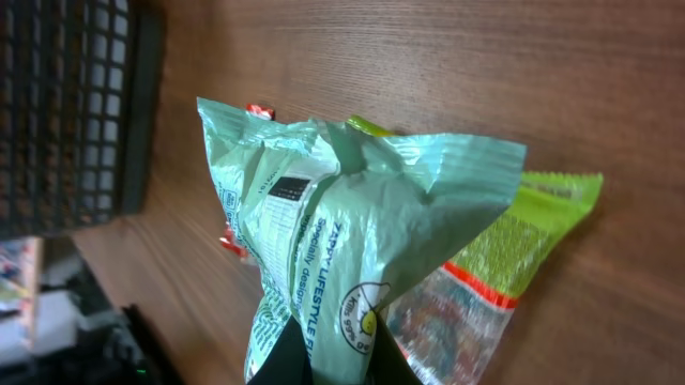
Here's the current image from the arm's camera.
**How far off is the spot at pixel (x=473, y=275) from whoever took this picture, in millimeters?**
188 mm

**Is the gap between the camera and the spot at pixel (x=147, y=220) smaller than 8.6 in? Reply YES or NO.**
NO

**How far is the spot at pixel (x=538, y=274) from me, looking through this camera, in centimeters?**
18.9 cm

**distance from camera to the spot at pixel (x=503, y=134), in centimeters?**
20.0 cm

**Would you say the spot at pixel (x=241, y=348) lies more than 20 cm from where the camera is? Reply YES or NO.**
YES

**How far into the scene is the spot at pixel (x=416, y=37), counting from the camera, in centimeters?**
23.5 cm

